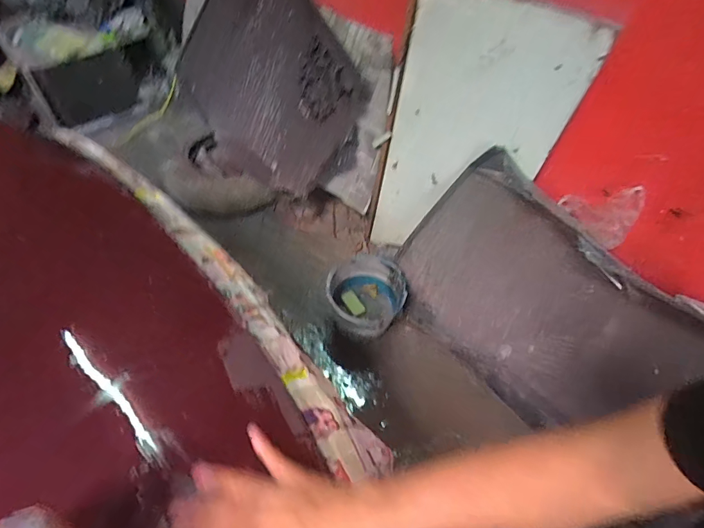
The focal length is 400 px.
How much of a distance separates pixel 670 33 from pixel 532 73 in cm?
25.3

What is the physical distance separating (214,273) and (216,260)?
0.038 meters

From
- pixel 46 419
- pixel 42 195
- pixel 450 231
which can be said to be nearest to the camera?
pixel 46 419

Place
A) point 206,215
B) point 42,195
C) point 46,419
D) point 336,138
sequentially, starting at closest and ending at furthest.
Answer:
point 46,419 < point 42,195 < point 336,138 < point 206,215

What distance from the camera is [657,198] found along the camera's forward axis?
871 millimetres

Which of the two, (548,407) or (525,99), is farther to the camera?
(548,407)

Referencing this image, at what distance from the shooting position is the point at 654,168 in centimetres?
83.9

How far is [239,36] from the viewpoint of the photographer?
1375 millimetres

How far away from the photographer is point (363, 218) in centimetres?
158.7

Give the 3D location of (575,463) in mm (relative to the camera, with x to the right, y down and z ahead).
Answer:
(187, 166, 337)

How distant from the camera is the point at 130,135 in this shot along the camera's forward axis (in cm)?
177.5

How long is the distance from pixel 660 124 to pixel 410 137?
0.615 metres

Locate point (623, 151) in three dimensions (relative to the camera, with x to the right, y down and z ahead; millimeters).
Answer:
(578, -239, 860)

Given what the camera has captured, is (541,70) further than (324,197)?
No

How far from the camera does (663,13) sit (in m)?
0.607

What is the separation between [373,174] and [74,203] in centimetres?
92.7

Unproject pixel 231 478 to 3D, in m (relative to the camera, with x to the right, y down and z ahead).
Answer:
(-0.132, 0.234, 0.442)

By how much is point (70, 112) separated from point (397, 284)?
156.1cm

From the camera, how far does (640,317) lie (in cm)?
109.3

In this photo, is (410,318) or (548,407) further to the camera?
(410,318)

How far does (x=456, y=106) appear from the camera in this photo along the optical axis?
3.534 ft

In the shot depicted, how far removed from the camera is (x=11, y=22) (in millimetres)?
1466

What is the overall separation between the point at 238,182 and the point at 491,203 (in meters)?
0.947
